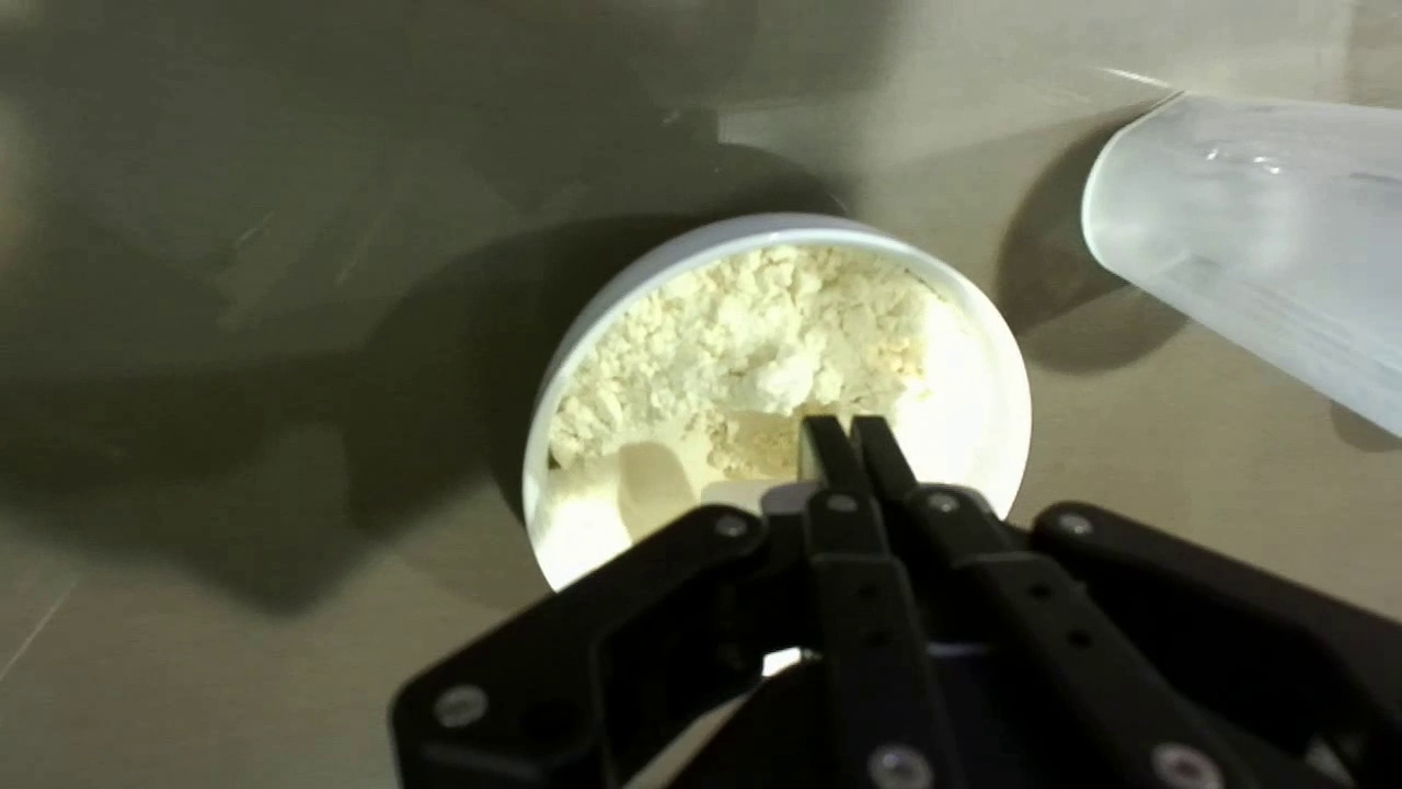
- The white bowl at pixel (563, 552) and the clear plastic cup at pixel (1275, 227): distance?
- 224 millimeters
